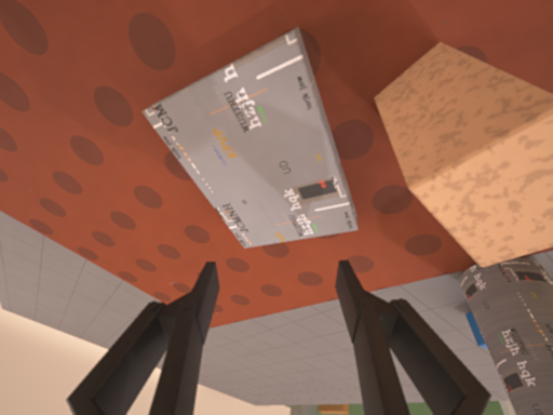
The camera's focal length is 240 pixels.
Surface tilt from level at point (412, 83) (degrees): 90 degrees
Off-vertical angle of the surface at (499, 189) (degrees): 90 degrees
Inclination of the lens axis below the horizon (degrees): 47 degrees
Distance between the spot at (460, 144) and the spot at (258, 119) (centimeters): 9 cm
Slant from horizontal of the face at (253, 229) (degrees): 0 degrees
